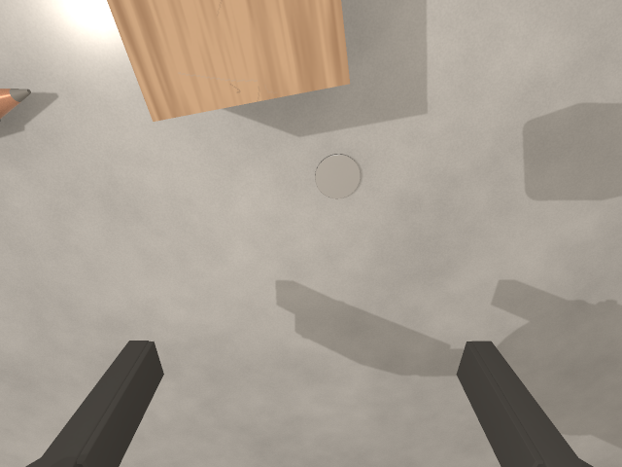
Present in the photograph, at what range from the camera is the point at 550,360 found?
7.83 inches

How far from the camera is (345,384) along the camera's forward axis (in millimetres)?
206

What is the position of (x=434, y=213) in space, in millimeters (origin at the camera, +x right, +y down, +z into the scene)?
(60, -10, 152)

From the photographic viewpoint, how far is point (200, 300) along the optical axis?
0.173 m

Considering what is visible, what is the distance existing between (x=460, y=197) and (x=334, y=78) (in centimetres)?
10.0

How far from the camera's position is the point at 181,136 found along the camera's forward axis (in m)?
0.134

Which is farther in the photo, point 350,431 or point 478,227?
point 350,431

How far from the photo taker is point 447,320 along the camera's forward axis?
183mm

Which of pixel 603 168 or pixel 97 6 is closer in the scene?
pixel 97 6

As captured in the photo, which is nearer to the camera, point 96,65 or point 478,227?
point 96,65

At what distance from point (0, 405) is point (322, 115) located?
0.279m

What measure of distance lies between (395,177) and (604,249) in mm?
121

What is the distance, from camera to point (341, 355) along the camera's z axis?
0.194m

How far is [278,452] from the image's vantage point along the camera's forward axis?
0.782 ft

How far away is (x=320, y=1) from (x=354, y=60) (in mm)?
58

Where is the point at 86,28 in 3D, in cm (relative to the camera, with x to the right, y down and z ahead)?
(-8.4, -7.6, 11.7)

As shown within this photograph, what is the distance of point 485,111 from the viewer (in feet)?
0.433
